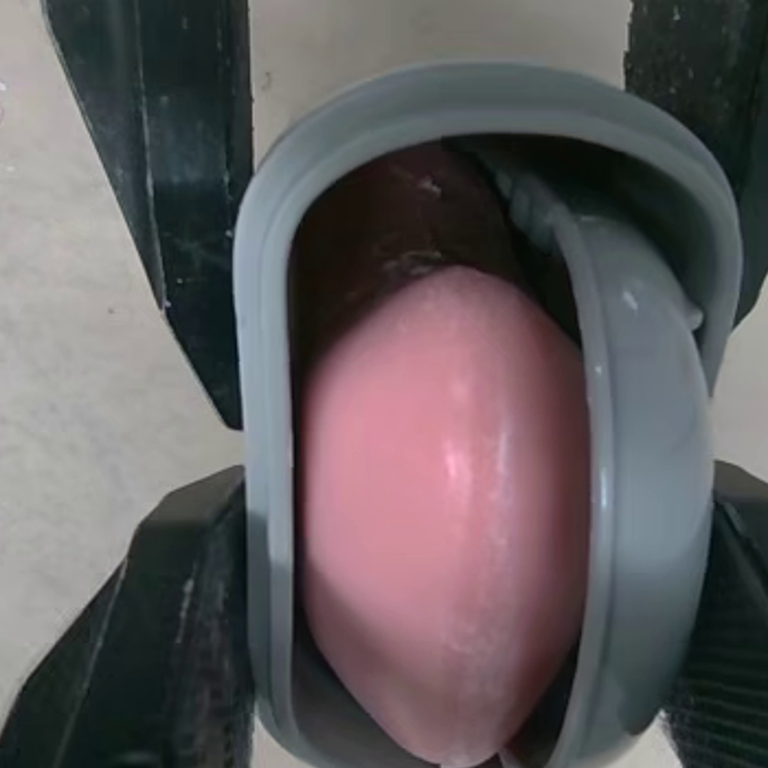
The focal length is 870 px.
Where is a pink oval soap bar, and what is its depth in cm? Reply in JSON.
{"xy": [446, 428], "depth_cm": 6.3}
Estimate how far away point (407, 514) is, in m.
0.065
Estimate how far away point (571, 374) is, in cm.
6.7
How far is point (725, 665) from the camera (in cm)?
7.1
